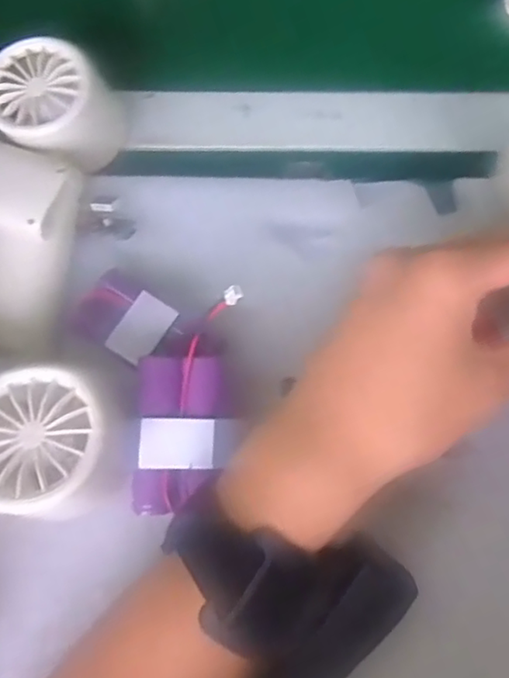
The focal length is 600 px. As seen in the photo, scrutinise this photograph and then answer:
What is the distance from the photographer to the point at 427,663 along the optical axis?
0.867 feet

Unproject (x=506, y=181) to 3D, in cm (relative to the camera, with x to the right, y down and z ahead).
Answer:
(13.7, -8.6, 30.4)

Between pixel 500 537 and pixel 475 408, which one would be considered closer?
pixel 475 408

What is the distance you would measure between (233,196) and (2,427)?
0.158 metres

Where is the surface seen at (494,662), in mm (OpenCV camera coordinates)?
(102, 133, 262)

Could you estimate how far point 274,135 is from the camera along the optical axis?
0.344 m

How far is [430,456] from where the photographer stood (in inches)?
8.44

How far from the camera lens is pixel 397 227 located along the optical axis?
1.018 ft

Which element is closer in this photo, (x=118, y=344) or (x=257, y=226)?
(x=118, y=344)

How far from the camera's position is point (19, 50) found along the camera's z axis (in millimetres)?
299

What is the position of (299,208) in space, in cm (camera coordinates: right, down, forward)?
(2.5, -7.2, 31.7)

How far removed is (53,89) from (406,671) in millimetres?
310

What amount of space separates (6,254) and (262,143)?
0.150 metres

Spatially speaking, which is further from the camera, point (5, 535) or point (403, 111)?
point (403, 111)

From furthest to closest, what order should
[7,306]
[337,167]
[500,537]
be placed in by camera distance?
[337,167] → [7,306] → [500,537]

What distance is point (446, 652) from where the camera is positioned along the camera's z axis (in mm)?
265

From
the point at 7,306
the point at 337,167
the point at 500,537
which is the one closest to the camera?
the point at 500,537

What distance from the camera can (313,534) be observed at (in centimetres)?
20.9

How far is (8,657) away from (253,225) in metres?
0.216

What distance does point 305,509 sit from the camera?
0.680ft

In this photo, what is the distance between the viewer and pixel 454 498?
0.910 feet

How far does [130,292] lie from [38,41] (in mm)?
136

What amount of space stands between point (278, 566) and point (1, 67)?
26.5cm
